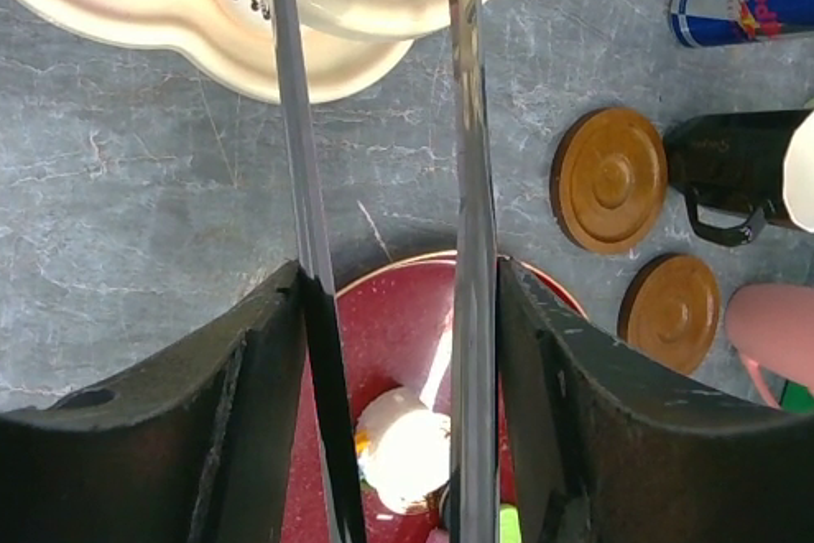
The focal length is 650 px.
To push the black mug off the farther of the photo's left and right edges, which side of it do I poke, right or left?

right

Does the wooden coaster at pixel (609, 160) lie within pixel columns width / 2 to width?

yes

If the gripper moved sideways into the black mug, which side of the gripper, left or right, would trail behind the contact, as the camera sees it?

left

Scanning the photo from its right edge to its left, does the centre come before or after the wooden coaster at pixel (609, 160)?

after

